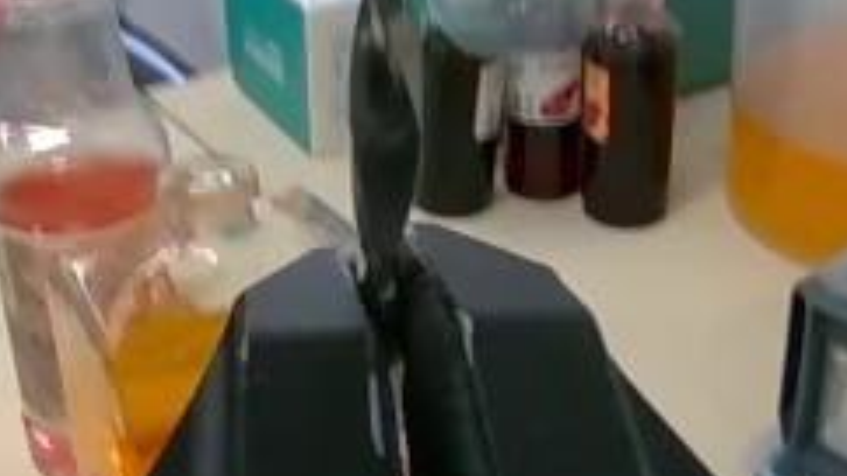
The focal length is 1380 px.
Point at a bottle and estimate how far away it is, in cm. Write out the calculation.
Pixel: (631, 61)
Edges: (582, 63), (677, 63)
Span in pixels = 677 - 582 = 95 px
Actual span ≈ 4.0 cm
Depth = focal length × actual span / span in pixels = 1380 × 4.0 / 95 = 58.1 cm
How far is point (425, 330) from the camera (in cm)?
8.2
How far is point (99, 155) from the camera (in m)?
0.428
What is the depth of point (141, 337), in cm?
38.0
